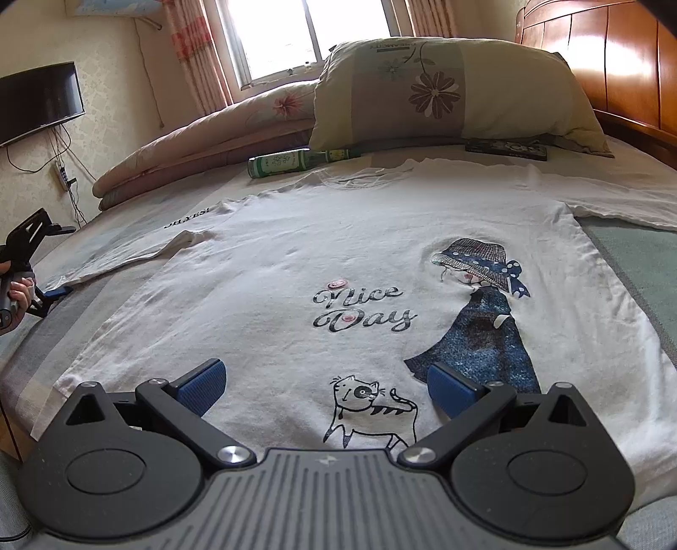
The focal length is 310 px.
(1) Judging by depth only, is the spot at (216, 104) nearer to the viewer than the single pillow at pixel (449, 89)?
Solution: No
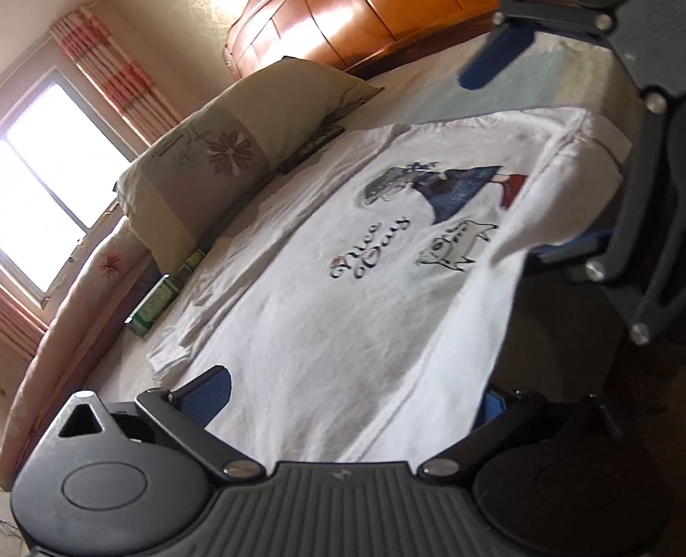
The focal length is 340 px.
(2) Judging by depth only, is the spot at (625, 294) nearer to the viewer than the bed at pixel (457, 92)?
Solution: Yes
